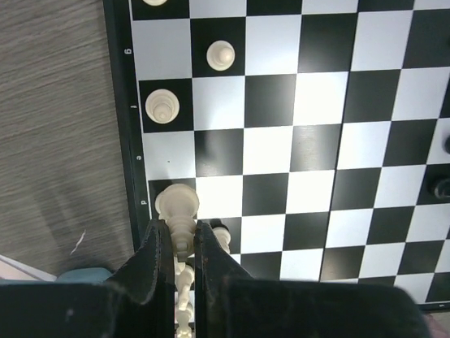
Determine whether the board or the white pawn at [221, 52] is closer to the camera.
The white pawn.
Estimate the white pawn at [221, 52]'s real width, not how big it looks in the image.
~15 mm.
